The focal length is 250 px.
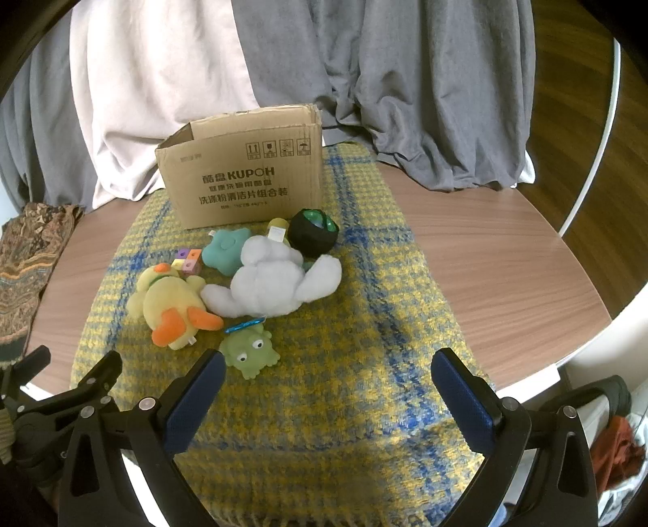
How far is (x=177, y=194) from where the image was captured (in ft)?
1.014

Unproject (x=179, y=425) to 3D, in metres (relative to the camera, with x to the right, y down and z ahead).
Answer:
(-0.048, 0.048, 0.060)

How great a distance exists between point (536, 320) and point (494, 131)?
17.58 inches

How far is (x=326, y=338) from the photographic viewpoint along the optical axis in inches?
9.92

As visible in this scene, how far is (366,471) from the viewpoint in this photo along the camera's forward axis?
0.167 metres

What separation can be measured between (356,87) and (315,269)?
0.426m

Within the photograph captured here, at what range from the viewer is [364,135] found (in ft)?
1.922

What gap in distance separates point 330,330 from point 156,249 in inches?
12.38

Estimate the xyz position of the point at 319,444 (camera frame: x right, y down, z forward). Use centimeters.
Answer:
(-0.6, 14.5, 18.5)

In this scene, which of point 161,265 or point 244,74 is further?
point 244,74

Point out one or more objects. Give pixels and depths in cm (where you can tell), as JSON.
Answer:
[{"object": "yellow bottle", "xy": [278, 226]}, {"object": "green frog toy", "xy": [249, 348], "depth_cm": 20.1}, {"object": "round wooden table", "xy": [506, 259], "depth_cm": 33.9}, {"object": "patterned brown scarf", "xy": [28, 251]}, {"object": "yellow duck plush", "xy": [170, 300], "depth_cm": 21.4}, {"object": "teal star", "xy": [225, 249], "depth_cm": 30.2}]

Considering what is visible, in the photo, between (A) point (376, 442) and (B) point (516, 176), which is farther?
(B) point (516, 176)

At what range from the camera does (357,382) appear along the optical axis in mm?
221

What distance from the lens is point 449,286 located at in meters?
0.302

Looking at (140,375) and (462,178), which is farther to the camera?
(462,178)

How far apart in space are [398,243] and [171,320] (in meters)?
0.299

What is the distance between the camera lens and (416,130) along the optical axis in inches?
19.47

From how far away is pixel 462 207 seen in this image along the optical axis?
0.426 metres
